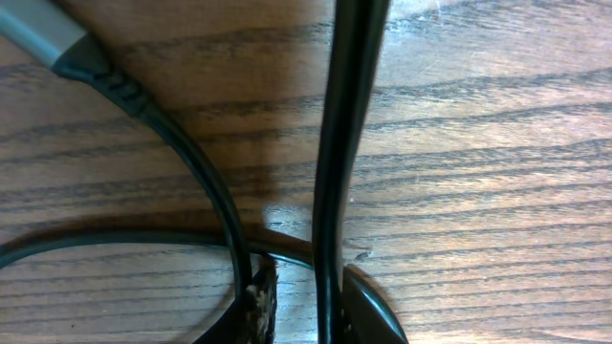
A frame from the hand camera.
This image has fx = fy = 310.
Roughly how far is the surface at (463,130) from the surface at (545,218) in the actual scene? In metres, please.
0.046 metres
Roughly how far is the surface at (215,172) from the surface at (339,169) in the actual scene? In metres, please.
0.032 metres
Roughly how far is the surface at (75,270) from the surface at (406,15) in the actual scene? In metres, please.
0.111 metres
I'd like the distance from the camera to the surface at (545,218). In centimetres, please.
9.8 centimetres
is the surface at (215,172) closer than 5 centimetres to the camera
no
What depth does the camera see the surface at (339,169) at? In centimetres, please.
8.2 centimetres
